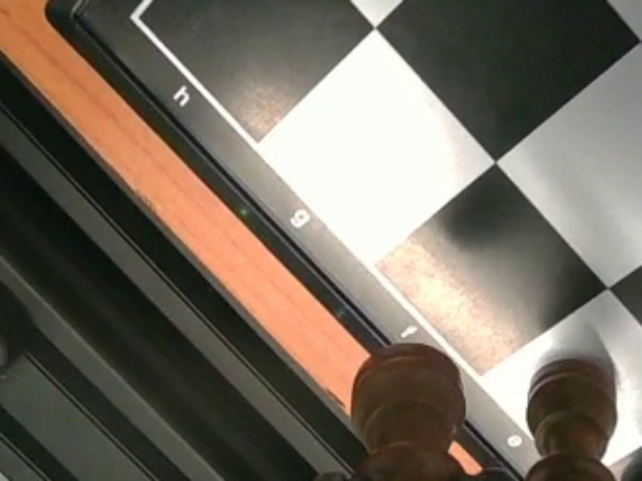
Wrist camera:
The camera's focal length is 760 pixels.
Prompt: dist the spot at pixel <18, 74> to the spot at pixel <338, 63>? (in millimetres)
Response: 109 millimetres

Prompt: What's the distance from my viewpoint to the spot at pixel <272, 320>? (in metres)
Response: Roughly 0.179 metres from the viewpoint.

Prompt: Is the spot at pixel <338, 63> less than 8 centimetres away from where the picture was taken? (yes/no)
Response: no

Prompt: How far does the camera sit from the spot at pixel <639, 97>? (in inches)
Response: Close to 4.8 inches.

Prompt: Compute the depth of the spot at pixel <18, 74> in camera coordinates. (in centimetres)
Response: I'd estimate 20.7 centimetres.

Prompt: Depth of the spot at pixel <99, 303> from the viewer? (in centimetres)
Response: Depth: 21.1 centimetres.

